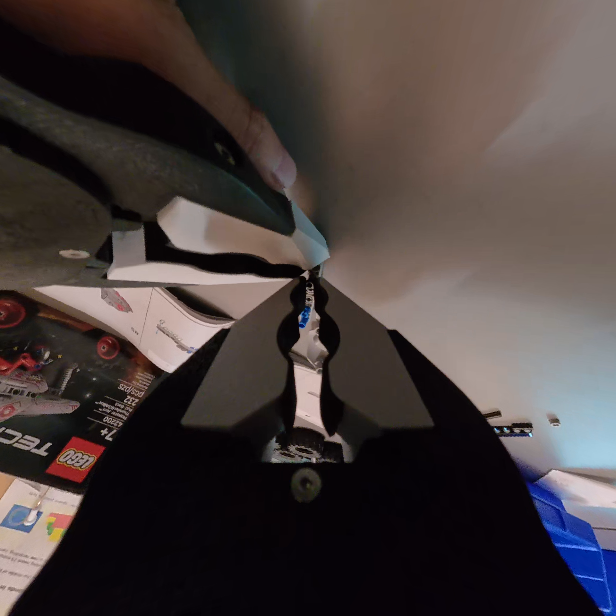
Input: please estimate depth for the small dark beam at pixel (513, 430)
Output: around 24.9 cm
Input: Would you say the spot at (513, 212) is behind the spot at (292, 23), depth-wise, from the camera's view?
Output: yes
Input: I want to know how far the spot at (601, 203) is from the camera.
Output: around 11.0 cm
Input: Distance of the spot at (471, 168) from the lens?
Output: around 11.1 cm
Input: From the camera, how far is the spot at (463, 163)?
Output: around 11.1 cm
